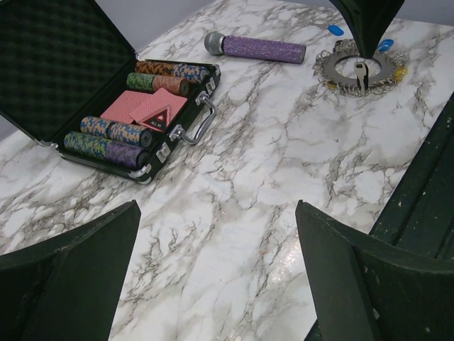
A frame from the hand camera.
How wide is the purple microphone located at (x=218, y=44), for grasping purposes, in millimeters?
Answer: Maybe 40 millimeters.
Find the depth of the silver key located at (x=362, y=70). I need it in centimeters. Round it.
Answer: It's about 41 centimeters away.
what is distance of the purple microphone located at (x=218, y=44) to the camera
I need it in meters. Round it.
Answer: It's roughly 0.64 meters from the lens.
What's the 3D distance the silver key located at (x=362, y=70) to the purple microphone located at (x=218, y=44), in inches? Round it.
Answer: Straight line: 14 inches.
